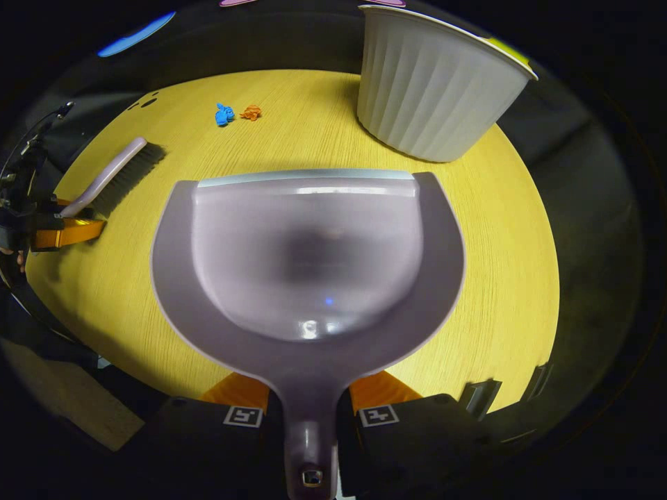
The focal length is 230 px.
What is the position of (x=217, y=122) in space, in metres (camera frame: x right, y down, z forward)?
(-0.176, -0.235, 0.263)

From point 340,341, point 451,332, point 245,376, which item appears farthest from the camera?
point 451,332

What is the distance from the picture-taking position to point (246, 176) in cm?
15.7

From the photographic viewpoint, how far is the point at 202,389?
145mm

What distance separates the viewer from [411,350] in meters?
0.105

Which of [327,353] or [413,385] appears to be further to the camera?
[413,385]

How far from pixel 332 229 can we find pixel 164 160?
300 millimetres

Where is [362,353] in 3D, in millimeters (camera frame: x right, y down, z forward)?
(19, 70, 121)

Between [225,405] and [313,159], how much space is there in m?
0.275

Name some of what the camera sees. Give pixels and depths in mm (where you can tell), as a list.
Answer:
- dustpan (308, 271): 156 mm
- worktop (498, 278)

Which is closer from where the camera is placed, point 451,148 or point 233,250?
point 233,250

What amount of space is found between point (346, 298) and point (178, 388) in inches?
7.94

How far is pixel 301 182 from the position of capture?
159mm

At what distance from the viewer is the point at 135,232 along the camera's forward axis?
195mm

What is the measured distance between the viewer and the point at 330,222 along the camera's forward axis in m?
0.163

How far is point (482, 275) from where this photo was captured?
0.699 feet

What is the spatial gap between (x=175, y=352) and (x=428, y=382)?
10.01 inches

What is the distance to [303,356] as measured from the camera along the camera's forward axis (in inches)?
4.79
